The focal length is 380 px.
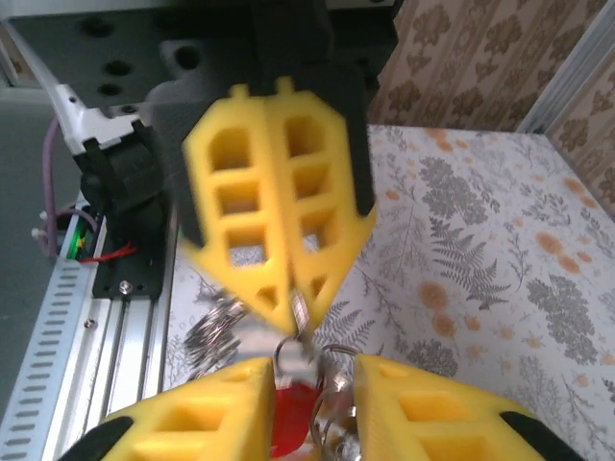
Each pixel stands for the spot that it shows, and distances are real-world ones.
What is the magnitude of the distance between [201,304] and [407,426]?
0.394 m

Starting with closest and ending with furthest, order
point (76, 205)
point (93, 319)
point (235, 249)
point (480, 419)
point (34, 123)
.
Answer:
point (480, 419)
point (235, 249)
point (93, 319)
point (76, 205)
point (34, 123)

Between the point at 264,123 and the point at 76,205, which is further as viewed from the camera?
the point at 76,205

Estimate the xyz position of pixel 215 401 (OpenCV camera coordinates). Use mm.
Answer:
(-18, 32, 70)

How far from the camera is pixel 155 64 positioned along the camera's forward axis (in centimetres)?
9.9

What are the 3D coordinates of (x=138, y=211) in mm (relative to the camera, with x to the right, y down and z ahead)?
(-185, -20, 404)

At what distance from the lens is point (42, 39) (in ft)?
0.277

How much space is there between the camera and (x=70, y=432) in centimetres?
33.0

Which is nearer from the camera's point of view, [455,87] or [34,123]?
[34,123]

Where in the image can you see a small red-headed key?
[293,423]

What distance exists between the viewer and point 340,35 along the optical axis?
11.7 cm

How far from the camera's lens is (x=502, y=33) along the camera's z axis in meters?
0.664

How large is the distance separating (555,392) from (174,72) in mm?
510

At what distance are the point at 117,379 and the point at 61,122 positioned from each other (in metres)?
0.251

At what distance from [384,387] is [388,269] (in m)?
0.434

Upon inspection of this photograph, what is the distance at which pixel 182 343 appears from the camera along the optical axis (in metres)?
0.394

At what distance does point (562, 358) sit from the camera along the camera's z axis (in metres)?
0.452

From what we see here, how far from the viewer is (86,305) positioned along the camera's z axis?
1.320 feet
